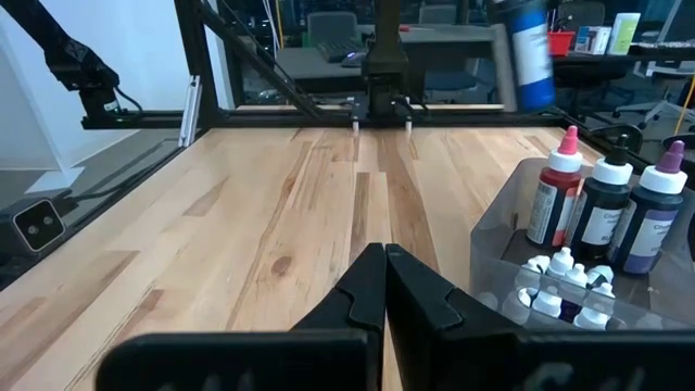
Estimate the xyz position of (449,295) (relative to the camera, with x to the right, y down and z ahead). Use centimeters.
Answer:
(1.9, 2.0, 7.0)

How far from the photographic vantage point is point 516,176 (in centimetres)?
34.4

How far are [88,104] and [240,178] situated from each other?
19.21 inches

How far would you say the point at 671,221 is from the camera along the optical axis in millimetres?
292

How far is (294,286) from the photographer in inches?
12.68

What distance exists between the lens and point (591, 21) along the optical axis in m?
2.349

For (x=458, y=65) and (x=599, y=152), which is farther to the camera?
(x=458, y=65)

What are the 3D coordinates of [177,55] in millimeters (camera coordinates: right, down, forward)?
(-1749, -1409, 3504)

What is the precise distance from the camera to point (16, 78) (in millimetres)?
2342

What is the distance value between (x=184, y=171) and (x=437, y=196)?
0.392m

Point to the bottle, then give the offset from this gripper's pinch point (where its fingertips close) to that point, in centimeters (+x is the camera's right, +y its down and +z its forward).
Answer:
(529, 53), offset (11.8, -12.2, 14.6)

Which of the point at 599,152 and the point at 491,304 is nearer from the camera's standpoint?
the point at 491,304

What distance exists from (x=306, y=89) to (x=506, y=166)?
2.052 feet

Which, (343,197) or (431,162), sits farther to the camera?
(431,162)

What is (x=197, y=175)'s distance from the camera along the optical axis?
0.540 metres

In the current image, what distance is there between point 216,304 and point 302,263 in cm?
8.7

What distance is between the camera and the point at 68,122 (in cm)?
266.2

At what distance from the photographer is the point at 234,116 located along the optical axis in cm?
76.7
